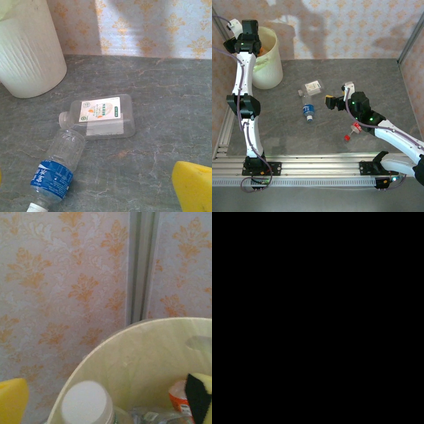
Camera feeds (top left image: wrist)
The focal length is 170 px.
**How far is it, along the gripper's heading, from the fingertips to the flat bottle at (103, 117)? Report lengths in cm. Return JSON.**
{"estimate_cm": 23.6}

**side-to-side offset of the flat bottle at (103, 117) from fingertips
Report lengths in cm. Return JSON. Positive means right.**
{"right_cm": 3.7}

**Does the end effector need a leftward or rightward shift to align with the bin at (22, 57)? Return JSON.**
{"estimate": "left"}

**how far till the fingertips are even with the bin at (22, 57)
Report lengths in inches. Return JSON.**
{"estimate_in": 15.3}

